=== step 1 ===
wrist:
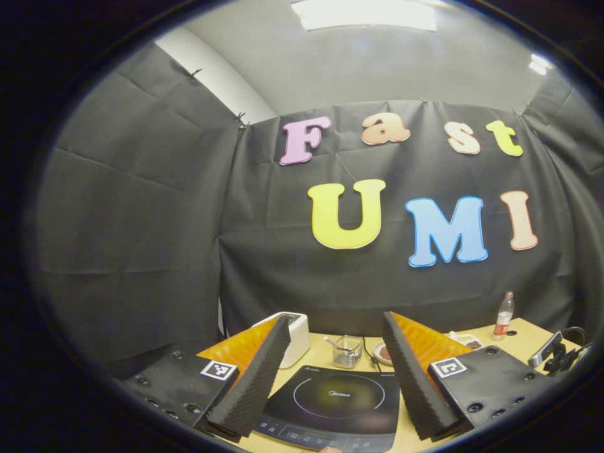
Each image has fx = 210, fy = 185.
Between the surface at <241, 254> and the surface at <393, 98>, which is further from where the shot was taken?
The surface at <393, 98>.

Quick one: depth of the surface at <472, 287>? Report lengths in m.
0.565 m.

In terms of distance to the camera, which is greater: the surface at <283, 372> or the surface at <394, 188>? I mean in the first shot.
The surface at <394, 188>.

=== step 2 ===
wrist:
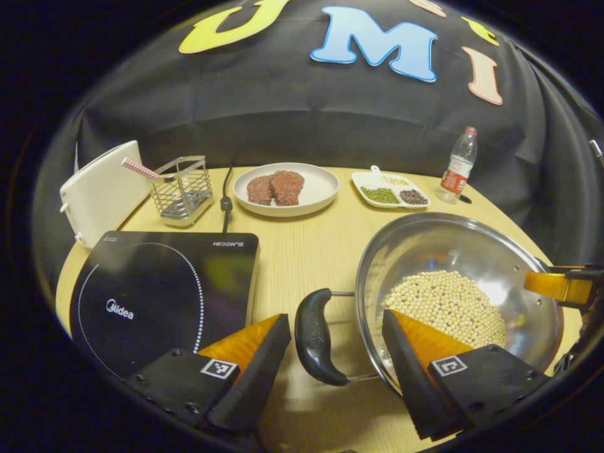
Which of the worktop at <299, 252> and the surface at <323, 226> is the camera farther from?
The surface at <323, 226>.

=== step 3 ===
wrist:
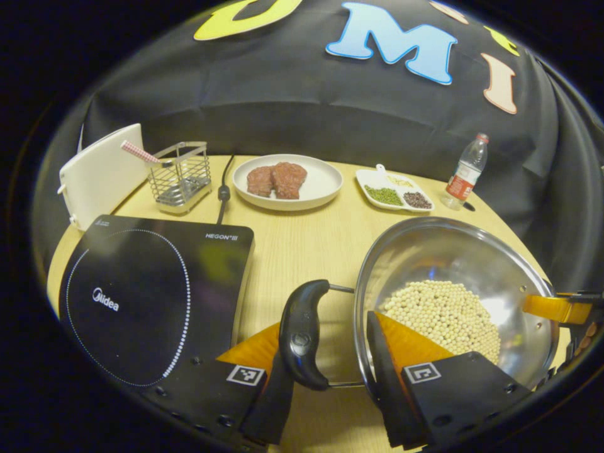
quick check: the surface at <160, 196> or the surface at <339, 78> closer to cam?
The surface at <160, 196>.

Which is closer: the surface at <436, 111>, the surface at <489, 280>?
The surface at <489, 280>.

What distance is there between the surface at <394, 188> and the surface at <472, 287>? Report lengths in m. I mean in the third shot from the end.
0.605 m.

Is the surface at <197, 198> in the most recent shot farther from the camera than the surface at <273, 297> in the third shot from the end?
No.

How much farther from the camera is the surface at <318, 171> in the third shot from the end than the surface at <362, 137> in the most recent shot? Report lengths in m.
0.506 m.

